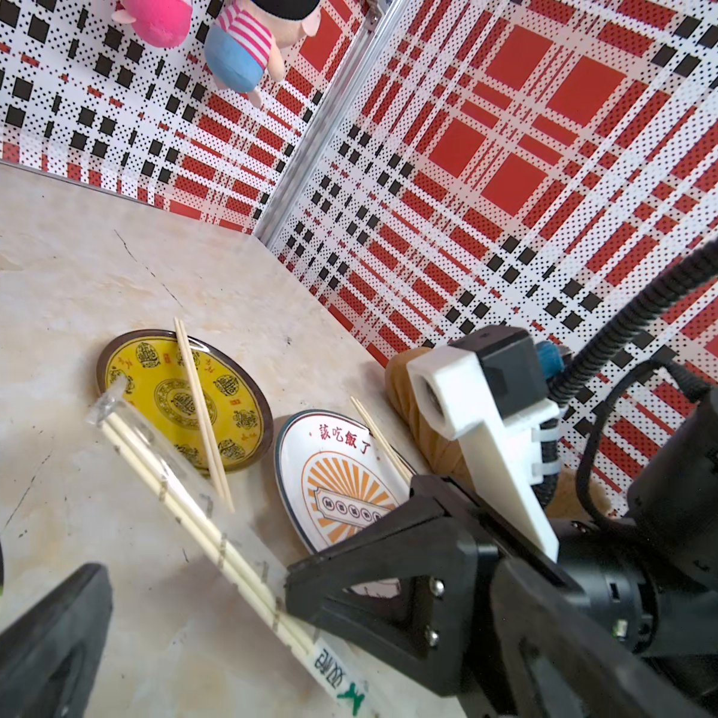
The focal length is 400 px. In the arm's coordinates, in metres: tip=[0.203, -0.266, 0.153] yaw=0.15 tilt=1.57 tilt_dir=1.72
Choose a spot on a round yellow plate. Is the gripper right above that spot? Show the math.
Round yellow plate: pixel (245, 419)
Where the gripper would land: below the picture
Offset right in the picture ≈ 0.024 m
Offset up in the picture ≈ 0.240 m
Picture right, in the arm's axes = (cos(yaw), sin(yaw)) = (cos(0.15), sin(0.15)) = (0.989, 0.149)
Picture up, in the arm's axes = (-sin(yaw), cos(yaw)) = (-0.149, 0.989)
Move = offset right × picture right + offset up × picture up = 0.024 × (0.989, 0.149) + 0.240 × (-0.149, 0.989) = (-0.012, 0.241) m
Goal = tip + move = (0.203, -0.266) + (-0.012, 0.241) = (0.191, -0.025) m
Length of the move = √((-0.012)² + 0.241²) = 0.241 m
Lined up (within 0.02 m)? 0.241 ≥ 0.02, so no
